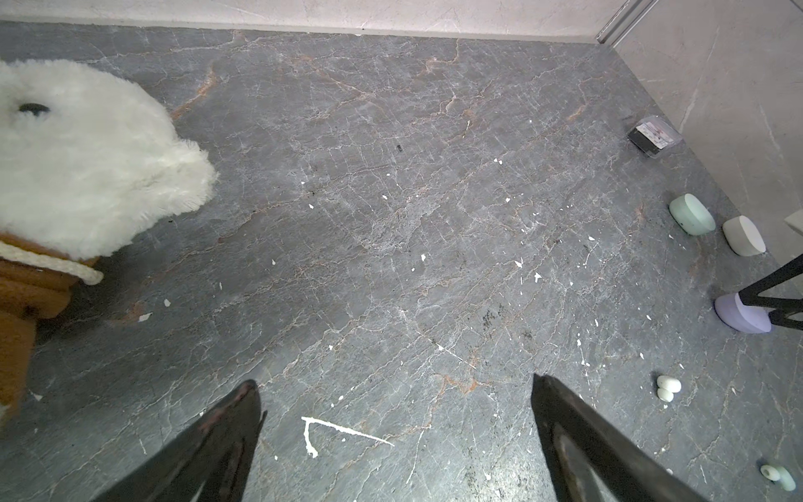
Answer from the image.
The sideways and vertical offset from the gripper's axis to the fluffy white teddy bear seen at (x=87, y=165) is 162 mm left and 53 mm up.
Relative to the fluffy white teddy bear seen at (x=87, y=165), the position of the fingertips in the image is lower.
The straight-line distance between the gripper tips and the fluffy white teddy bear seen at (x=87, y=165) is 191 mm.
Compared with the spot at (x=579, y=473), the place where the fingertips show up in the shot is higher.
